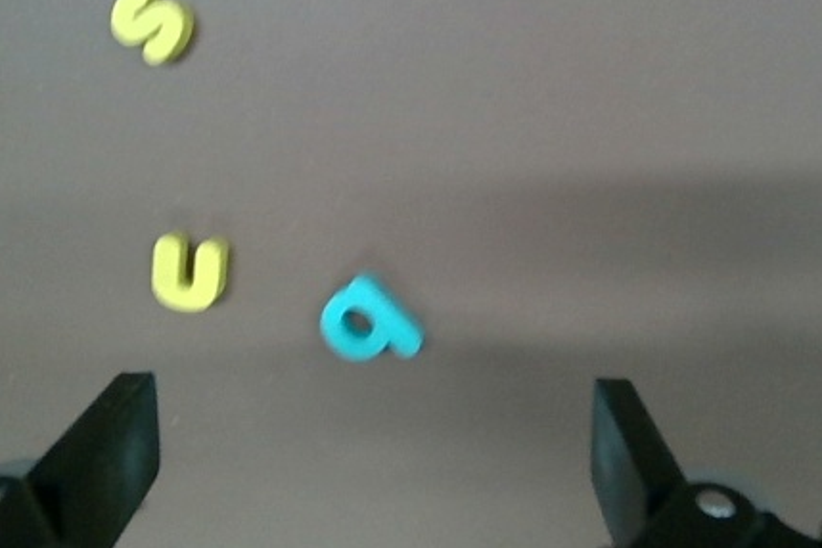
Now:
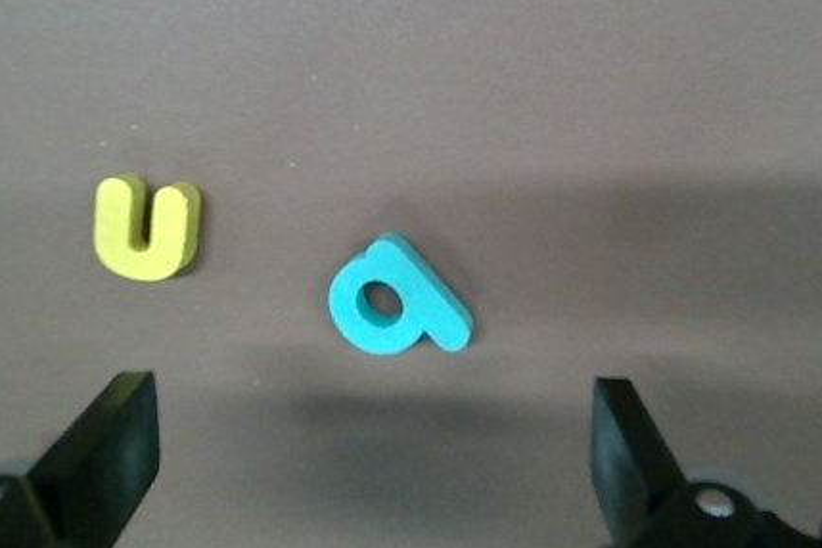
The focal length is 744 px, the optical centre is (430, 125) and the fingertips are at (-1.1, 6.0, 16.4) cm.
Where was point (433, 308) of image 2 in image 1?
[394, 326]
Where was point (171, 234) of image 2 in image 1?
[208, 276]
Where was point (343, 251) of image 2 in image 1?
[331, 286]
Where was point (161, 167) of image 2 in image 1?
[199, 227]
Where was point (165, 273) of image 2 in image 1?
[203, 304]
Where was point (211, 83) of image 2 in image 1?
[236, 166]
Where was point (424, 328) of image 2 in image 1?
[387, 341]
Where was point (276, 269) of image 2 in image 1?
[282, 300]
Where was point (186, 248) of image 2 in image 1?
[219, 285]
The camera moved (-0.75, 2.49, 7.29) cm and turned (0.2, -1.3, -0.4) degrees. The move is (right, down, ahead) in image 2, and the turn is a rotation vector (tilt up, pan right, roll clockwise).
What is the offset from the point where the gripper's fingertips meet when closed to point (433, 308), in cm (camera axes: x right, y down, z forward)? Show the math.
Same point in image 1: (394, 326)
Lens distortion: small
Corrected for the turn = (394, 326) rotated by (-0.2, 1.3, 0.4) degrees = (409, 328)
Disparity in x = 409 - 433 = -24 px
Pixels from centre = 409 - 430 = -21 px
Depth = (focal length * move right - pixels from centre * move ahead) / disparity = (744 * (-0.75) - (-21) * 7.29) / (-24) = (-558 - (-153.09)) / (-24) = -404.91 / (-24) = 16.9 cm
Right of the camera = (x - centre x) * depth / focal length = (433 - 430) * 16.9 / 744 = 0.1 cm
Down from the camera = (y - centre y) * depth / focal length = (308 - 125) * 16.9 / 744 = 4.2 cm
Offset = (right, down, depth) - fingertips = (0.1, 4.2, 16.9) - (-1.1, 6.0, 16.4) = (1.2, -1.8, 0.5) cm
Between the fingers? maybe
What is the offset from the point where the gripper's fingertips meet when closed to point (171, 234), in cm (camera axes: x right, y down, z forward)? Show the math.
Same point in image 1: (208, 276)
Lens distortion: small
Corrected for the turn = (208, 276) rotated by (-0.2, 1.3, 0.4) degrees = (225, 276)
Disparity in x = 225 - 171 = 54 px
Pixels from centre = 225 - 430 = -205 px
Depth = (focal length * move right - pixels from centre * move ahead) / disparity = (744 * (-0.75) - (-205) * 7.29) / 54 = (-558 - (-1494.45)) / 54 = 936.45 / 54 = 17.3 cm
Right of the camera = (x - centre x) * depth / focal length = (171 - 430) * 17.3 / 744 = -6.0 cm
Down from the camera = (y - centre y) * depth / focal length = (234 - 125) * 17.3 / 744 = 2.5 cm
Offset = (right, down, depth) - fingertips = (-6.0, 2.5, 17.3) - (-1.1, 6.0, 16.4) = (-4.9, -3.5, 0.9) cm
Between the fingers? no
